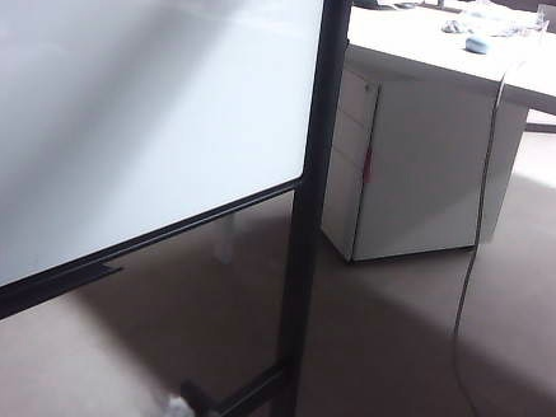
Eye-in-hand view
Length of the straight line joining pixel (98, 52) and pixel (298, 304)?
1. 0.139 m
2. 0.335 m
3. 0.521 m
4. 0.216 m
3.
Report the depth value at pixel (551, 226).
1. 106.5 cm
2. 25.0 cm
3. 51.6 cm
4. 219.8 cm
4.
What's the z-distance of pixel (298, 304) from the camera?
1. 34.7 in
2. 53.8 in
1.
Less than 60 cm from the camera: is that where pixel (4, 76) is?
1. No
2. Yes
2.
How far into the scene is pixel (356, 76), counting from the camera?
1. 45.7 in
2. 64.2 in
2.
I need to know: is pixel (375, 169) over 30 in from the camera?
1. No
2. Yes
2.
